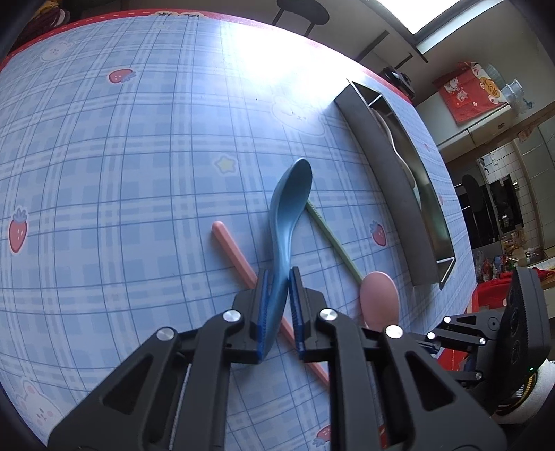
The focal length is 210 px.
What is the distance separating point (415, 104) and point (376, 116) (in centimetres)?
195.5

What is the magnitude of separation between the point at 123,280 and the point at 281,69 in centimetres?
28.3

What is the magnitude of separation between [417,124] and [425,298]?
488 millimetres

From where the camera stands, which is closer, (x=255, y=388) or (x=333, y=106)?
(x=255, y=388)

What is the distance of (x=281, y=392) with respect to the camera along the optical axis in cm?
11.6

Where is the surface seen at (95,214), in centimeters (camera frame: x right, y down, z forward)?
(-11.2, -0.5, 9.6)

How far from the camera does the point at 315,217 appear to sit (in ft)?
0.564

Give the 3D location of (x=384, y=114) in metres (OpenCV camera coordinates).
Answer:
(0.168, -0.171, 0.275)

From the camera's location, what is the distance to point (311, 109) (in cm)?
22.1

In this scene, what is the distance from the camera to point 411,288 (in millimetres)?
218

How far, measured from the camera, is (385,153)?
215mm

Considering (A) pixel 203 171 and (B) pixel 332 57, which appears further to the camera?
(B) pixel 332 57

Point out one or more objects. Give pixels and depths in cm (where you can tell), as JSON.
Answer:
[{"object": "blue spoon", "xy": [289, 207], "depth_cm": 15.0}, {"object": "black stool", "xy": [301, 10]}, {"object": "blue plaid tablecloth", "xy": [121, 173], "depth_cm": 11.1}]

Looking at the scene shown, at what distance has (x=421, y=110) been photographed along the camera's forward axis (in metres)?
1.369

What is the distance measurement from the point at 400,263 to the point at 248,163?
0.197 metres

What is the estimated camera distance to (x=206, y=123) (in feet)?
0.499

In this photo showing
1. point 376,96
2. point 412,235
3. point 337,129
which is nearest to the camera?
point 412,235

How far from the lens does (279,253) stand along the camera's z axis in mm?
128
